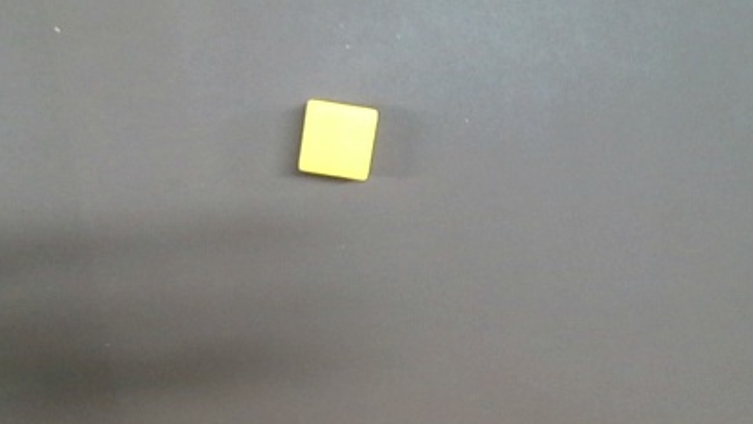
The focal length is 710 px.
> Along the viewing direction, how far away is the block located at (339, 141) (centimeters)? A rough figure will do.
The block located at (339, 141) sits about 51 cm away.
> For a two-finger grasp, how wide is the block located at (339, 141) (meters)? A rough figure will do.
About 0.06 m, judging by the image.
